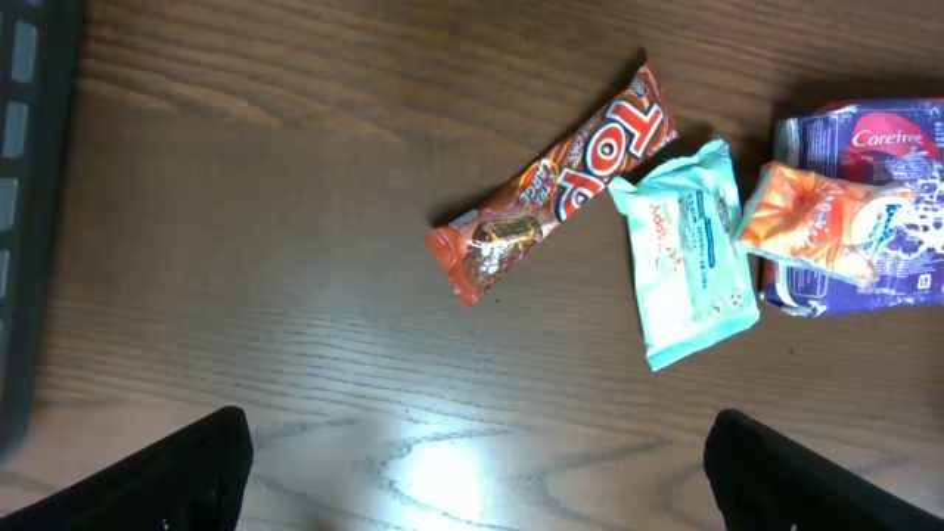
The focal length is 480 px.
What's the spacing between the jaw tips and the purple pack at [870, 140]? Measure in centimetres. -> ~29.6 cm.
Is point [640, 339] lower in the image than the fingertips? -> No.
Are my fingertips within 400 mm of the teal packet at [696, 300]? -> Yes.
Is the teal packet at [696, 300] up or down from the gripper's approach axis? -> Down.
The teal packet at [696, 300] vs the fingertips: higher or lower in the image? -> Higher.
